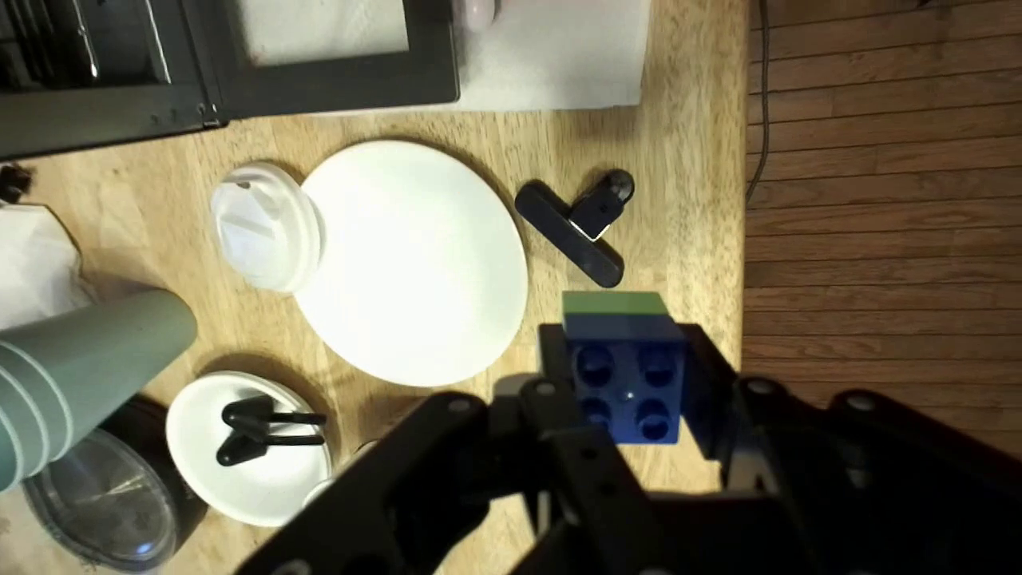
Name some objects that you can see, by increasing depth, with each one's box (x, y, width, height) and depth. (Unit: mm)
- green plastic cup: [0, 413, 25, 80]; 332 mm
- small black clip: [515, 169, 120, 119]; 360 mm
- black toaster oven: [0, 0, 459, 160]; 379 mm
- white plastic lid: [211, 163, 110, 129]; 391 mm
- white plate: [295, 141, 233, 246]; 404 mm
- small black clip: [216, 395, 111, 71]; 449 mm
- small black clip: [0, 165, 32, 39]; 457 mm
- white paper napkin: [0, 205, 92, 124]; 477 mm
- white plate: [166, 371, 165, 156]; 499 mm
- black container: [24, 398, 183, 175]; 505 mm

